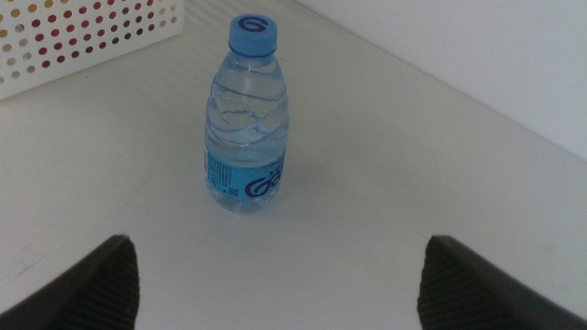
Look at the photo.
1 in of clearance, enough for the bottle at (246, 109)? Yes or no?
No.

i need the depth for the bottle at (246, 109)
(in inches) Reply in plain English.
The range from the camera to the bottle at (246, 109) is 12.9 in.

